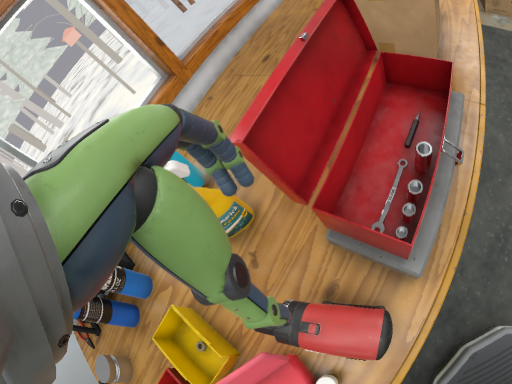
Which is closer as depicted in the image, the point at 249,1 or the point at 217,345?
the point at 217,345

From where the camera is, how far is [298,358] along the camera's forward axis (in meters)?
0.424

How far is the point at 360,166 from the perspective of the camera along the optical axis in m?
0.504

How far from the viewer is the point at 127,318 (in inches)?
24.81

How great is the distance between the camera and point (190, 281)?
93 mm

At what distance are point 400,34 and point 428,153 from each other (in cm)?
40.1

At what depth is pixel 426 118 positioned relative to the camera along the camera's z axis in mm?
469

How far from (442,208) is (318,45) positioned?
14.33 inches

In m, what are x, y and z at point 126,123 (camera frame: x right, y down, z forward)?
(-0.046, -0.024, 0.083)

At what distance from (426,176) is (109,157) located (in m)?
0.513

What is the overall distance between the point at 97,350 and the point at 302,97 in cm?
101.0

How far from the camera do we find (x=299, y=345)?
0.266m

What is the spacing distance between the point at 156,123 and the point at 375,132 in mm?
529

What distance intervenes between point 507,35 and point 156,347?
2919 mm

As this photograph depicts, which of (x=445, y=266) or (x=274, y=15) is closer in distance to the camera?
(x=445, y=266)

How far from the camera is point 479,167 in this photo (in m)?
0.408

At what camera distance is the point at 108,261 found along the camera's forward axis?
5.8 cm

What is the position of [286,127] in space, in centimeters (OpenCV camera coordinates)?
(4.6, -9.7, 38.2)

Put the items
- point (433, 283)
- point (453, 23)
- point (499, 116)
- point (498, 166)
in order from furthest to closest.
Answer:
point (499, 116)
point (498, 166)
point (453, 23)
point (433, 283)

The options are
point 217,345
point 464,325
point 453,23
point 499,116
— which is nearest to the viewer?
point 217,345

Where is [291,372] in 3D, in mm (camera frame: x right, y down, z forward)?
(64, 325, 391)

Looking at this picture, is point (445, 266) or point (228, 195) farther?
point (445, 266)

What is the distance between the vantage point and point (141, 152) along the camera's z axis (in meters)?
0.080
